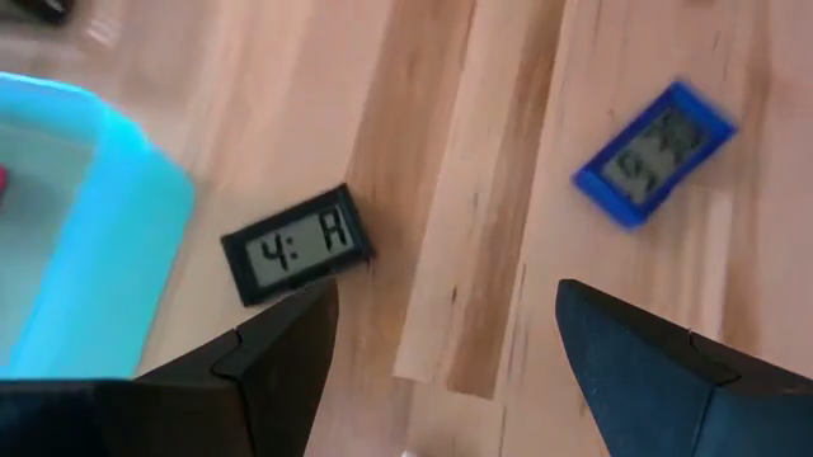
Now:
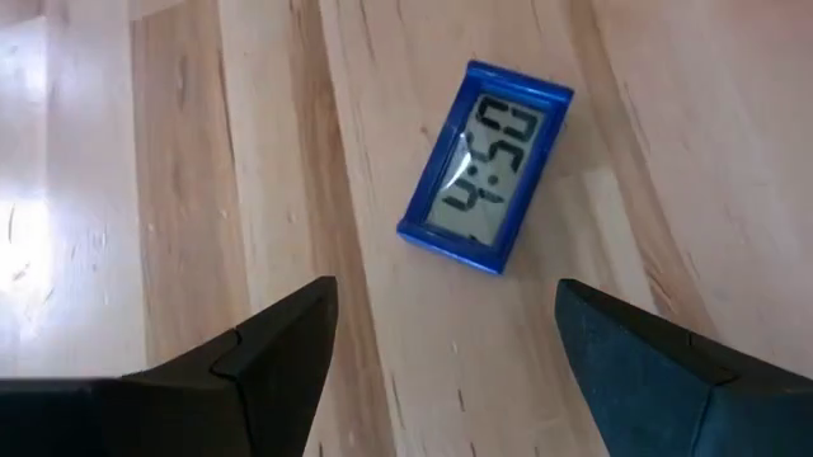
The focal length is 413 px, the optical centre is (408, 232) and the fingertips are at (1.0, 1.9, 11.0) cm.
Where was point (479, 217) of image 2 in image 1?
[639, 185]
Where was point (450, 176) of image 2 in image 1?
[628, 150]
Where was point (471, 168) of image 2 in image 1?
[645, 152]
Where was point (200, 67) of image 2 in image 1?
out of view
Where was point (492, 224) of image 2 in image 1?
[645, 192]
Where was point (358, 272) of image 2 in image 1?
[528, 185]
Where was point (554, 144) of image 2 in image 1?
[703, 160]
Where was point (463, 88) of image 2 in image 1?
[661, 98]
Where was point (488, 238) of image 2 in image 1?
[639, 200]
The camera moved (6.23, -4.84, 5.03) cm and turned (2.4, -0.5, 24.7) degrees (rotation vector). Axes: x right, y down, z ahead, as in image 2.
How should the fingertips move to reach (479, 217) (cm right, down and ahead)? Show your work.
In image 1: (639, 185)
Lens distortion: small
Corrected for the turn = (639, 185) rotated by (-2.4, 0.5, -24.7) degrees = (605, 109)
Disparity in x = 605 - 479 = 126 px
Pixels from centre = 605 - 408 = 197 px
Depth = (focal length · move right - pixels from centre · move ahead) / disparity = (413 · 6.23 - 197 · 5.03) / 126 = (2572.99 - 990.91) / 126 = 1582.08 / 126 = 12.6 cm
Right of the camera = (x - centre x) · depth / focal length = (479 - 408) · 12.6 / 413 = 2.2 cm
Down from the camera = (y - centre y) · depth / focal length = (217 - 232) · 12.6 / 413 = -0.5 cm
From the fingertips = (right, down, depth) - fingertips = (2.2, -0.5, 12.6) - (1.0, 1.9, 11.0) = (1.2, -2.4, 1.6) cm
Would closing now pinch that exact spot? no
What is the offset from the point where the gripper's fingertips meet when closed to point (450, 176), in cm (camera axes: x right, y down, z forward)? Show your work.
In image 1: (628, 150)
Lens distortion: small
Corrected for the turn = (628, 150) rotated by (-2.4, 0.5, -24.7) degrees = (579, 83)
Disparity in x = 579 - 450 = 129 px
Pixels from centre = 579 - 408 = 171 px
Depth = (focal length · move right - pixels from centre · move ahead) / disparity = (413 · 6.23 - 171 · 5.03) / 129 = (2572.99 - 860.13) / 129 = 1712.86 / 129 = 13.3 cm
Right of the camera = (x - centre x) · depth / focal length = (450 - 408) · 13.3 / 413 = 1.4 cm
Down from the camera = (y - centre y) · depth / focal length = (176 - 232) · 13.3 / 413 = -1.8 cm
From the fingertips = (right, down, depth) - fingertips = (1.4, -1.8, 13.3) - (1.0, 1.9, 11.0) = (0.4, -3.7, 2.3) cm
Would closing now pinch that exact spot? no
